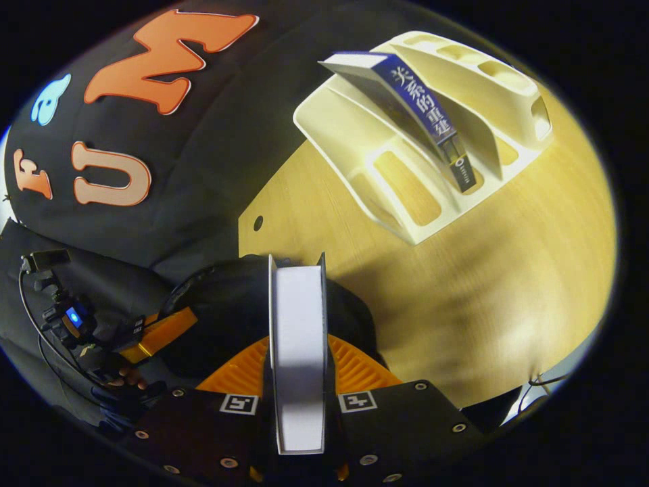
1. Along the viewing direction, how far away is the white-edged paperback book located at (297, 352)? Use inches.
4.5in.
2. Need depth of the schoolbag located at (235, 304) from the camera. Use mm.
292mm.
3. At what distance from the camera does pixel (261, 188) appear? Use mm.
735mm.
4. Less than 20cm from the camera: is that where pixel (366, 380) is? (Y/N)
Y.
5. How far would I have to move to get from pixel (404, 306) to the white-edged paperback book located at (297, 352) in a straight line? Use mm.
230mm.
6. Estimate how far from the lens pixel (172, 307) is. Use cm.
24.2cm.
